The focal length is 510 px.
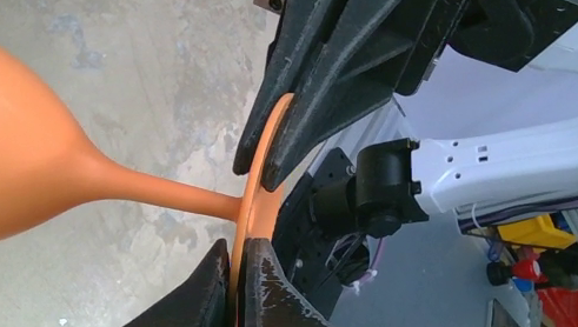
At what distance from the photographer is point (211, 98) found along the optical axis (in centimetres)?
55.0

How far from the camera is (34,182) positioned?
0.146 metres

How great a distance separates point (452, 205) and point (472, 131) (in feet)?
1.142

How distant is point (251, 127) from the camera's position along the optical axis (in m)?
0.150

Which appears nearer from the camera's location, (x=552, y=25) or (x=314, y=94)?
(x=314, y=94)

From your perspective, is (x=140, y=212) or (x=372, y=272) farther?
(x=372, y=272)

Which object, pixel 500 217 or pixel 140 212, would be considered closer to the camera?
pixel 140 212

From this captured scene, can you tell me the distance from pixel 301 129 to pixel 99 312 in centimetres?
32.2

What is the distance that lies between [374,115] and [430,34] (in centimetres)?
59.3

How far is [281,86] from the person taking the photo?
0.484 ft

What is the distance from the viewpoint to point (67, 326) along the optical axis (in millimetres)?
378

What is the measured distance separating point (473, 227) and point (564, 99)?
26.1cm

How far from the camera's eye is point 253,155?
152mm

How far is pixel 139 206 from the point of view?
1.483 ft

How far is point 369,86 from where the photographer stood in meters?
0.192

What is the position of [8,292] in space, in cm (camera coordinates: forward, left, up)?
(35.5, 20.2, -9.3)

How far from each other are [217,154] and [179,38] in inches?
5.24

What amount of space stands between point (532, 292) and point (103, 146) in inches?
34.71

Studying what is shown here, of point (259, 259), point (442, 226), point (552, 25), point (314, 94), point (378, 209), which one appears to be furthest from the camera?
point (442, 226)

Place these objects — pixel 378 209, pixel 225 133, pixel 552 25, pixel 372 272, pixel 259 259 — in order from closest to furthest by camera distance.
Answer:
pixel 259 259 < pixel 552 25 < pixel 378 209 < pixel 225 133 < pixel 372 272

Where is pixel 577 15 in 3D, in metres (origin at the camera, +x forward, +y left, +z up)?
(0.269, -0.151, 0.078)

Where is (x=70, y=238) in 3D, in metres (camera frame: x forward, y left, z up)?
(0.397, 0.175, -0.060)

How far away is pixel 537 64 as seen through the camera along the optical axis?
0.980ft
